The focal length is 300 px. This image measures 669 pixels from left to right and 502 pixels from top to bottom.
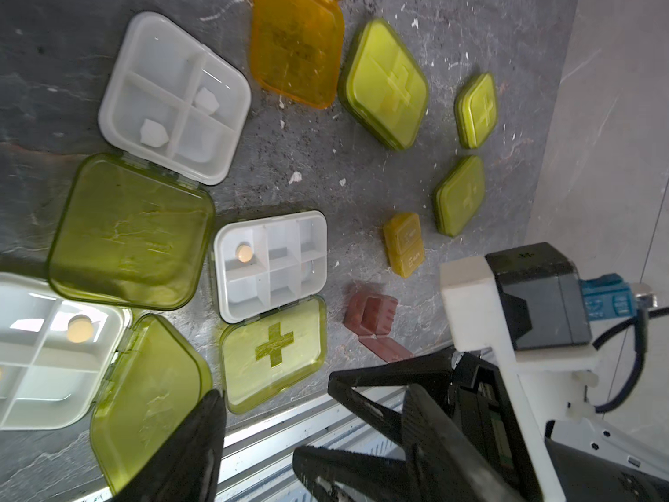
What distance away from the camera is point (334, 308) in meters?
0.29

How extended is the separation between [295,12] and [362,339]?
262 mm

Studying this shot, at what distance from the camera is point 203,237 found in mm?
178

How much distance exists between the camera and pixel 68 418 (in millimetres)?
146

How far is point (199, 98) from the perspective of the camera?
0.510 feet

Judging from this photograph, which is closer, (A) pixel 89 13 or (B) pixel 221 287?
(A) pixel 89 13

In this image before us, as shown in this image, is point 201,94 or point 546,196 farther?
point 546,196

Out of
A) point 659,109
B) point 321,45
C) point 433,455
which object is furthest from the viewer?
point 659,109

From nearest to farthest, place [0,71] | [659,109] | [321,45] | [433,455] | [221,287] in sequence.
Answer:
[433,455] → [0,71] → [221,287] → [321,45] → [659,109]

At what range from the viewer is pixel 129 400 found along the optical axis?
5.73 inches

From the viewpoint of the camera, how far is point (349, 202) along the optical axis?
27.5 cm

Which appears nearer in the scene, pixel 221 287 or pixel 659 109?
pixel 221 287

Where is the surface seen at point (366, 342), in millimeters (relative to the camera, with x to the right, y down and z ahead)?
(31, 85, 300)

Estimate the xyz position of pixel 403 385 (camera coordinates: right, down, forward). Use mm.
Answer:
(42, 78, 192)

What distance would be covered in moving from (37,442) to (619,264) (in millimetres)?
846

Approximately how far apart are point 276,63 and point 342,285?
0.607 ft

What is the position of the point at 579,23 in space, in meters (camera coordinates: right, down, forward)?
(0.503, -0.440, 0.631)

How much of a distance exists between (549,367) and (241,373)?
189 mm

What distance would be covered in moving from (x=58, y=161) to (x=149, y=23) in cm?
7.6

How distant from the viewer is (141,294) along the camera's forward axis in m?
0.16

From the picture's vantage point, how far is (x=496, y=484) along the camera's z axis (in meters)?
0.07

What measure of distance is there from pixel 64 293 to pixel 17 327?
0.03 metres

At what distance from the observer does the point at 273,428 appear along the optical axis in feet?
0.88
